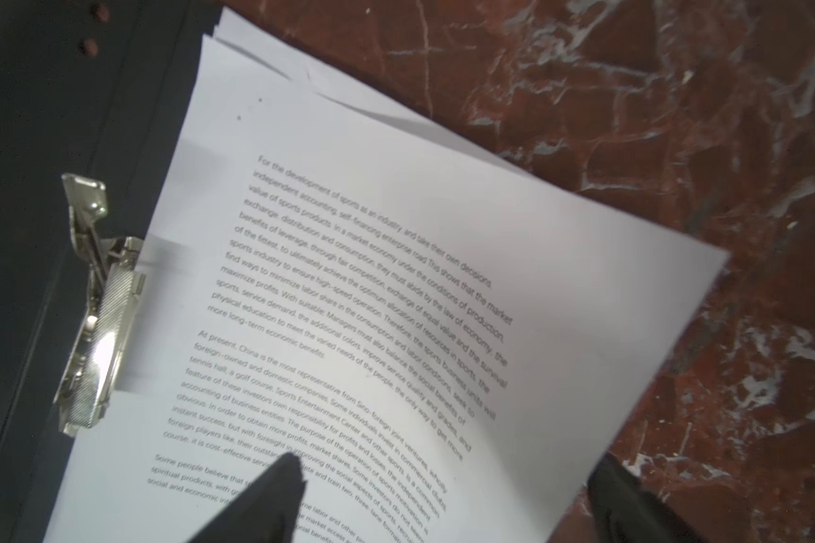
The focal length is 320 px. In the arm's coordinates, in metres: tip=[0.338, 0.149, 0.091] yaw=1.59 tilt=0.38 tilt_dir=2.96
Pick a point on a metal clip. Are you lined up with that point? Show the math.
Metal clip: pixel (99, 331)
Where the gripper would land: (427, 373)
Offset right in the picture ≈ -0.137 m
Offset up in the picture ≈ 0.030 m
Picture right, in the arm's axes = (cos(yaw), sin(yaw)) = (cos(1.59), sin(1.59)) = (-0.019, 1.000)
Picture up, in the arm's axes = (-sin(yaw), cos(yaw)) = (-1.000, -0.019)
Move = offset right · picture right + offset up · picture up = -0.137 · (-0.019, 1.000) + 0.030 · (-1.000, -0.019) = (-0.027, -0.138) m
New position = tip + move = (0.338, 0.149) + (-0.027, -0.138) = (0.311, 0.011) m
Length of the move = √((-0.027)² + (-0.138)²) = 0.141 m
Lined up (within 0.02 m)? 0.141 ≥ 0.02, so no
